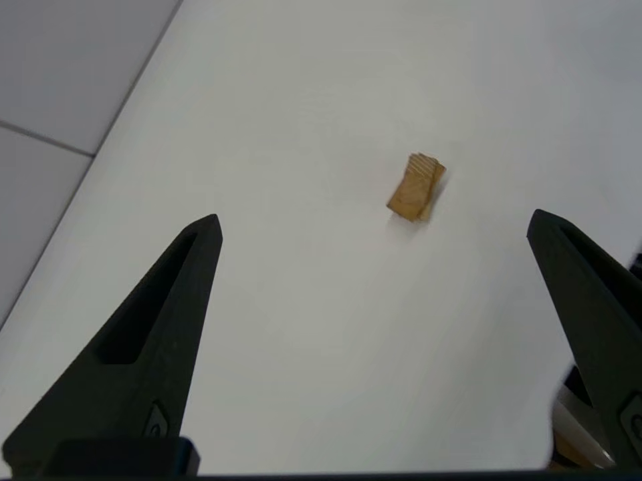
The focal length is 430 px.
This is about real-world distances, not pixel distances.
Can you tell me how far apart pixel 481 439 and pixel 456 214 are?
0.226m

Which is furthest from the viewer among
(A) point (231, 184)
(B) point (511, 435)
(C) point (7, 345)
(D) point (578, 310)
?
(C) point (7, 345)

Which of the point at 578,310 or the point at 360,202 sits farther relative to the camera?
the point at 360,202

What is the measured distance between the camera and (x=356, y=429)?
44.0 centimetres

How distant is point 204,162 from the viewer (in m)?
0.495

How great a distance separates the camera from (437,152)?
44.1 cm

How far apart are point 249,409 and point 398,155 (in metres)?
0.313

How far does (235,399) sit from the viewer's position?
0.469m

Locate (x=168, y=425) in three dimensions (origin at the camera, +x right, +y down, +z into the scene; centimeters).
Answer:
(-2.9, 3.5, 8.3)

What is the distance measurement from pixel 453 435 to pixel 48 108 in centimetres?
53.0

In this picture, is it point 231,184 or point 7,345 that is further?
point 7,345

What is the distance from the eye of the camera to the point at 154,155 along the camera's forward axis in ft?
1.671

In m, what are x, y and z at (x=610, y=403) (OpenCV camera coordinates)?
(0.058, 0.033, 0.082)

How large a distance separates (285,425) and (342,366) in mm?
88

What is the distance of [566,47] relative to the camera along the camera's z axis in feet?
1.378

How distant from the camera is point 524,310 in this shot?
1.352 ft

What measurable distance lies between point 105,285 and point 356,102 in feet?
1.154

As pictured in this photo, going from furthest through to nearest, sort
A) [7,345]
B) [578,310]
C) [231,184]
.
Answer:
[7,345], [231,184], [578,310]

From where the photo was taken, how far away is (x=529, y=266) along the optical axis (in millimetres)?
414

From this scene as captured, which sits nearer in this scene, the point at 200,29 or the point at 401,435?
the point at 401,435

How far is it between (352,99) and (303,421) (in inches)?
13.67

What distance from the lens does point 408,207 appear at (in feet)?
1.320

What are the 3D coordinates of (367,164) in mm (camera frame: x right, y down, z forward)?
(50, -80, 456)
